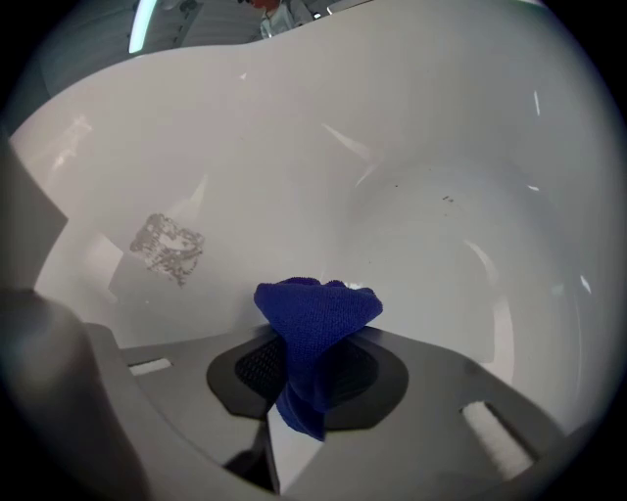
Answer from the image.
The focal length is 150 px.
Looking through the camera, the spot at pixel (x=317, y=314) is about 7.5 centimeters away.
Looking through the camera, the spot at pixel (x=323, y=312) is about 7.5 centimeters away.
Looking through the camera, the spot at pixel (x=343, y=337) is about 7.4 centimeters away.
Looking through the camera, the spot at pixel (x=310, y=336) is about 7.2 centimeters away.
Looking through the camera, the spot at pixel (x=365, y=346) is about 6.7 centimeters away.
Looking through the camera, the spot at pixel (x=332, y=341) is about 7.1 centimeters away.
